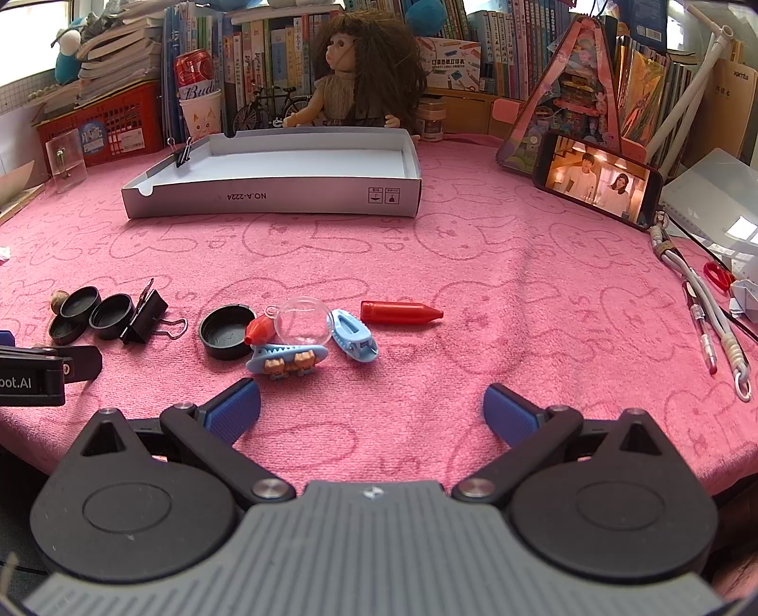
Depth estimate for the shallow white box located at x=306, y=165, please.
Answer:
About 40.8 cm.
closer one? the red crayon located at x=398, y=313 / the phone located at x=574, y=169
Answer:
Should be the red crayon.
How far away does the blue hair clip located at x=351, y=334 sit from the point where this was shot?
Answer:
Somewhere near 17.2 cm.
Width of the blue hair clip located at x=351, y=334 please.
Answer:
I'd estimate 1.6 cm.
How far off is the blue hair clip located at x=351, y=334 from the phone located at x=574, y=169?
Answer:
I'd say 36.9 cm.
